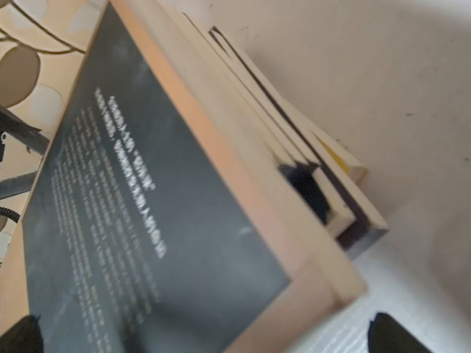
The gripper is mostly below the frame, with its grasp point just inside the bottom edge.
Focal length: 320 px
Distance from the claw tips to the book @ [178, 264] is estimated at 2.3cm.
